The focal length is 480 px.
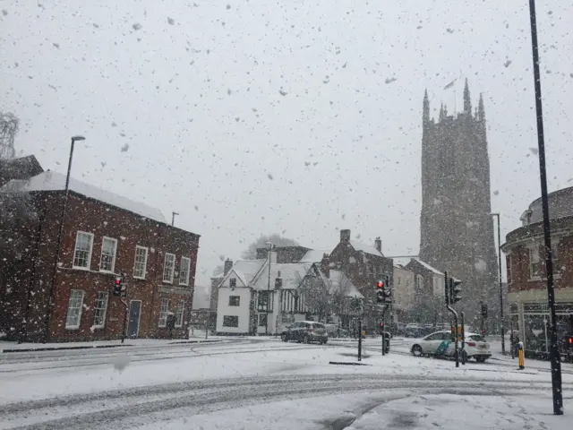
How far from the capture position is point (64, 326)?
86.2 feet

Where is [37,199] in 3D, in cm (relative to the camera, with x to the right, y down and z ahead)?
(-1413, -89, 2702)

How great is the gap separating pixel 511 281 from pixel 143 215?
2593 centimetres

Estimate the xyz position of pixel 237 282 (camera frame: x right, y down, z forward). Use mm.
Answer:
(-5517, 7643, 53906)

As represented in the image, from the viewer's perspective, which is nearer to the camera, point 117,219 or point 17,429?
point 17,429

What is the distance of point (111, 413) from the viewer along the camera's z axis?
8.05 metres

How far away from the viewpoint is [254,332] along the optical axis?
4875 centimetres

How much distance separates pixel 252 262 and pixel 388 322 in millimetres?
19544

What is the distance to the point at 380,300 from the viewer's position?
2256cm

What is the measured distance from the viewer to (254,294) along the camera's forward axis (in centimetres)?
5341

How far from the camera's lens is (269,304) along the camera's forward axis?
171 ft

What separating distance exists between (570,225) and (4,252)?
29.7 metres

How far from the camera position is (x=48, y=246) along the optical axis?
2636cm

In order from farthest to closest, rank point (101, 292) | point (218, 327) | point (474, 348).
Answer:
point (218, 327)
point (101, 292)
point (474, 348)

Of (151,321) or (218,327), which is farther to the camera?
(218,327)

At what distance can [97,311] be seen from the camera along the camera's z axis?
28938mm

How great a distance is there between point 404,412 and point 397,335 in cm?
5277

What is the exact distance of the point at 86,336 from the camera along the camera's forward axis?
90.9 ft

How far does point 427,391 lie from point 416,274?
230ft

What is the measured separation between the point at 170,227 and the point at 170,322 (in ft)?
23.0

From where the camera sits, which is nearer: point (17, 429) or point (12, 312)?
point (17, 429)

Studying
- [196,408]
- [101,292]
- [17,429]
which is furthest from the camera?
[101,292]

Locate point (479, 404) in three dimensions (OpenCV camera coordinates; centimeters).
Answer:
(395, 388, 977)
